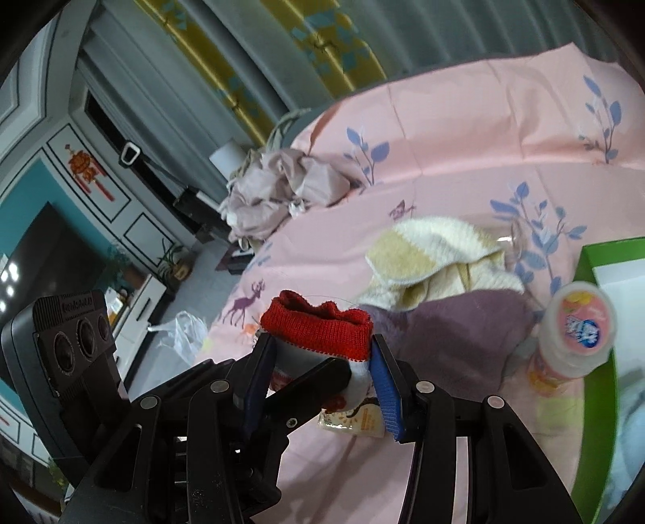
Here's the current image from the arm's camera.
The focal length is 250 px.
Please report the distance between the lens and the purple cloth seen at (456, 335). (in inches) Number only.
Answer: 7.4
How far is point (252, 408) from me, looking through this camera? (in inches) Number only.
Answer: 2.9
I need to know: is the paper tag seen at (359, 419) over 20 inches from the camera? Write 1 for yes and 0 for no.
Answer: 0
